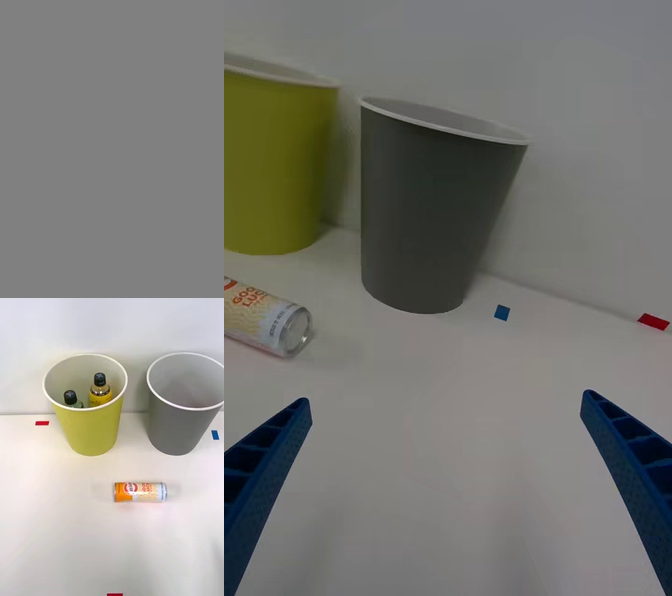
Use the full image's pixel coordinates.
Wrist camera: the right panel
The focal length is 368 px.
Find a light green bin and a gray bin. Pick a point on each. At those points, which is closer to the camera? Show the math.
Light green bin: at (271, 168), depth ≈ 44.7 cm
Gray bin: at (429, 225), depth ≈ 40.4 cm
Compare the depths: 40.4 < 44.7
Closer: gray bin
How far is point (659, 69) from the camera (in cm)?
42.8
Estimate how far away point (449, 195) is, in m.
0.38
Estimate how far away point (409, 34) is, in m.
0.48
